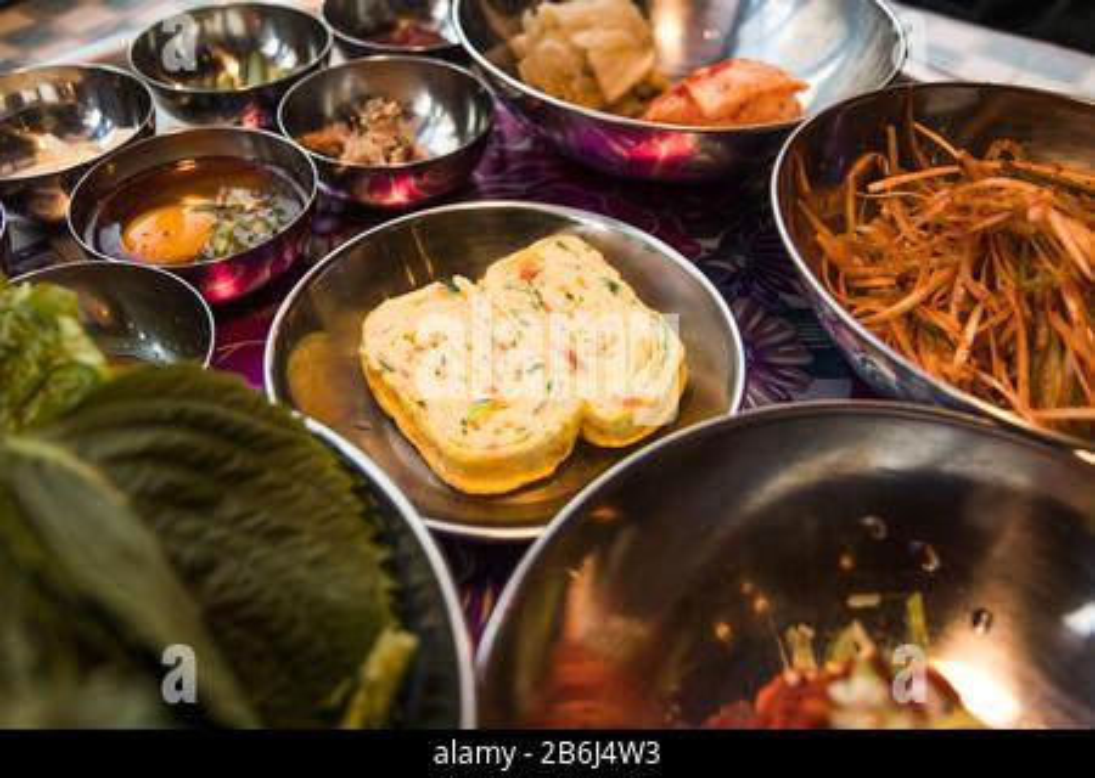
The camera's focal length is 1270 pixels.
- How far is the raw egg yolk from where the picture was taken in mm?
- About 438 mm
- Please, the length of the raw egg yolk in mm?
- About 32 mm
